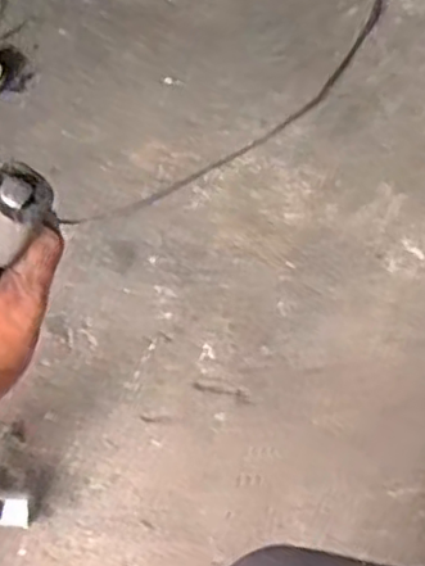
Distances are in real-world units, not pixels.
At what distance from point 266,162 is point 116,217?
23.3 cm

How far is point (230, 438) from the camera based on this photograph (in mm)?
943

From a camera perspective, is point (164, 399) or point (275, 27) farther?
point (275, 27)

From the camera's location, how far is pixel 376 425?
3.107 ft

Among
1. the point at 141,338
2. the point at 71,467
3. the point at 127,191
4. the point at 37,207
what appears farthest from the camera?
the point at 127,191

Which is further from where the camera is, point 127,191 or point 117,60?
point 117,60

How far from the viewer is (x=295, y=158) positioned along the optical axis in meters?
1.225

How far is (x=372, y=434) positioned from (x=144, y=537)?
0.900ft

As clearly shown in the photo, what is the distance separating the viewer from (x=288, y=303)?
1063mm

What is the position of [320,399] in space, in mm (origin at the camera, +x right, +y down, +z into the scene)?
(124, 135, 976)

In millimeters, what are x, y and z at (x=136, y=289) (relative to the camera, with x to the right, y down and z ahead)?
(-96, 8, 1076)

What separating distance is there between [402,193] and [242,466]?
1.564 feet

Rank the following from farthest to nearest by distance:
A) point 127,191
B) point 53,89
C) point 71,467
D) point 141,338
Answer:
point 53,89, point 127,191, point 141,338, point 71,467

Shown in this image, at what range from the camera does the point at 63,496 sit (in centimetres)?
89.9

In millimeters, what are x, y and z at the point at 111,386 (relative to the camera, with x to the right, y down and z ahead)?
(-120, 123, 995)

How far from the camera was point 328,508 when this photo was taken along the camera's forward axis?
89.2cm

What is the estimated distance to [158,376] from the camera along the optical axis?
39.28 inches

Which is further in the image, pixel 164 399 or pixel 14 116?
pixel 14 116

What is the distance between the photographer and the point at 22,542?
865 millimetres

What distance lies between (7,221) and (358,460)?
0.629 meters

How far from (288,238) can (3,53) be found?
0.570 metres

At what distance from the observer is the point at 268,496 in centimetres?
90.2

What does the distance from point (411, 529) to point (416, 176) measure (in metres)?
0.533
